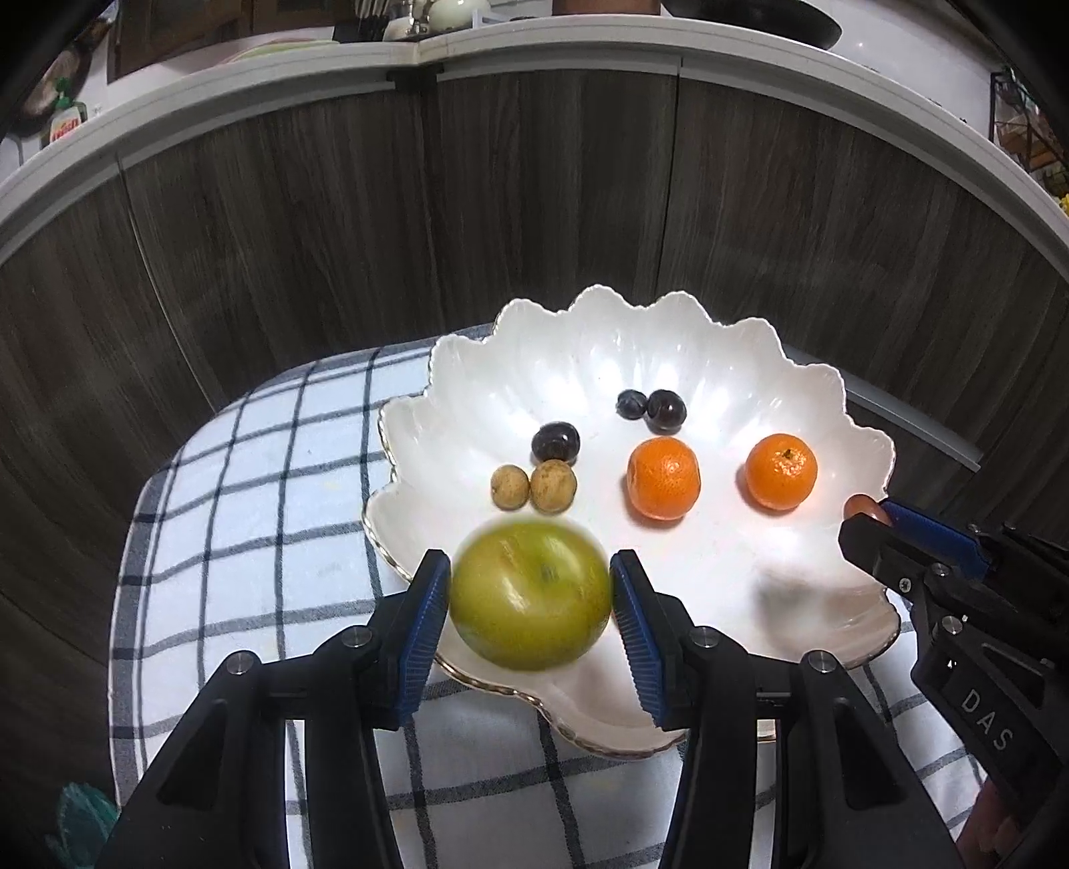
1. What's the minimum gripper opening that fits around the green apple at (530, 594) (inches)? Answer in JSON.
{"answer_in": 1.6}
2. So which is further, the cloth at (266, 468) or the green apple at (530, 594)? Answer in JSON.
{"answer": "cloth"}
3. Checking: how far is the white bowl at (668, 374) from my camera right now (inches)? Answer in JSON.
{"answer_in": 11.0}
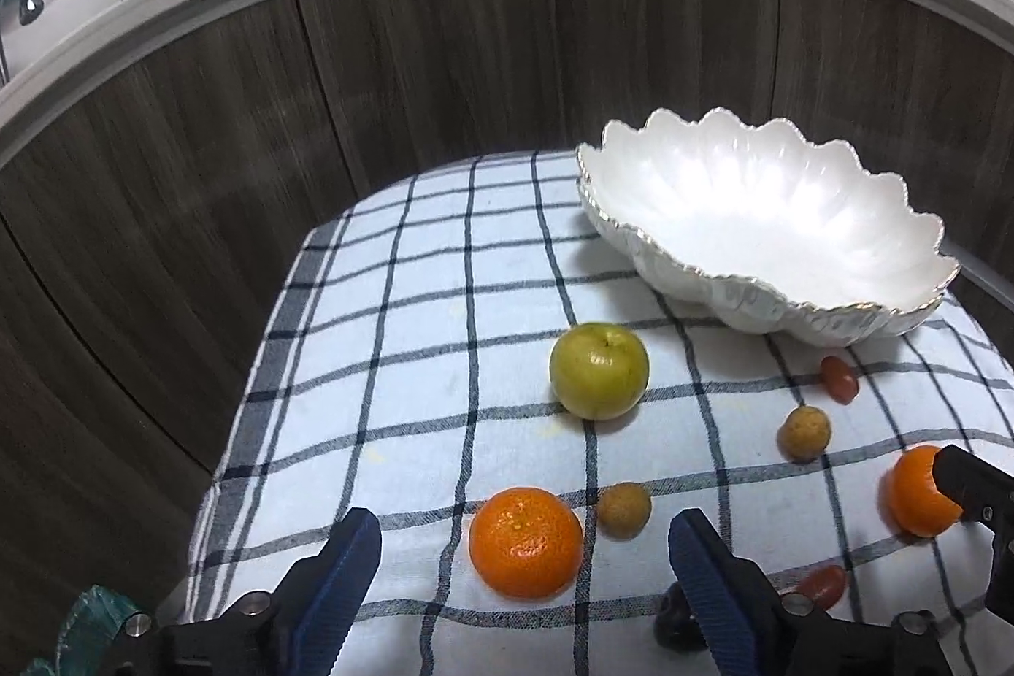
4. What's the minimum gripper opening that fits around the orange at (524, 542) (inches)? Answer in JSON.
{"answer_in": 1.7}
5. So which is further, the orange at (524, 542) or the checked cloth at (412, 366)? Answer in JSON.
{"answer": "checked cloth"}
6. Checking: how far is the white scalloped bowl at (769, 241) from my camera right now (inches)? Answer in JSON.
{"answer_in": 11.7}
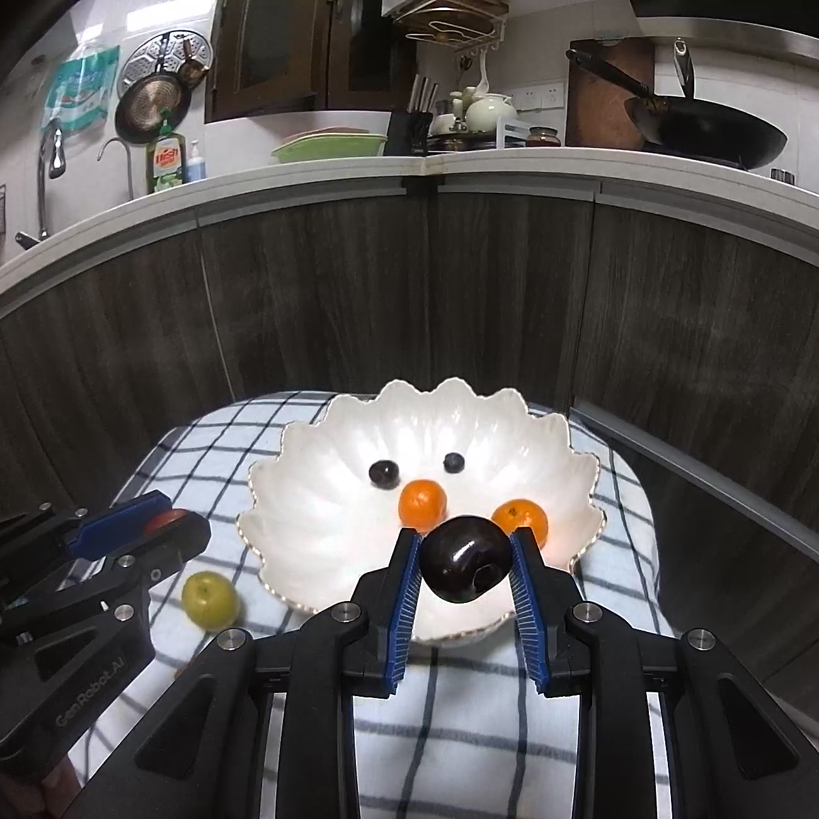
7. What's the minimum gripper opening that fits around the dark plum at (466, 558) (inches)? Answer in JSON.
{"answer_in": 1.1}
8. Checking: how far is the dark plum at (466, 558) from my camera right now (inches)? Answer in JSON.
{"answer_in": 4.1}
